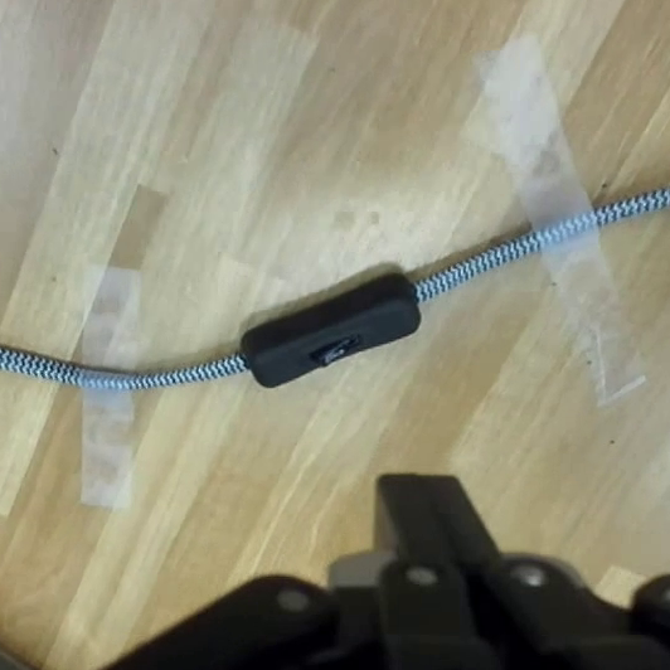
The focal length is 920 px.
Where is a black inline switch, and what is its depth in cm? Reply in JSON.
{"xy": [367, 317], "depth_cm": 29.1}
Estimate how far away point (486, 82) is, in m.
0.279
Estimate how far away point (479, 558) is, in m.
0.135
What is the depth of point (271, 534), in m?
0.345
